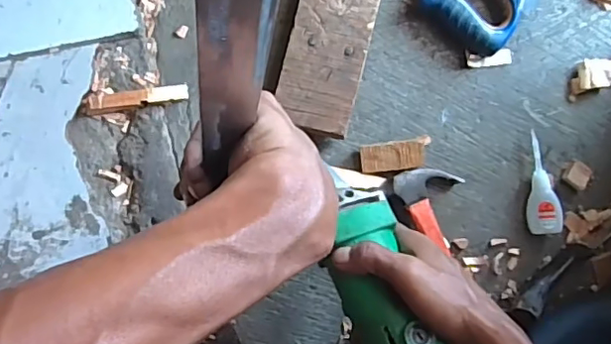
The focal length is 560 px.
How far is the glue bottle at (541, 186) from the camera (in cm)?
58.8
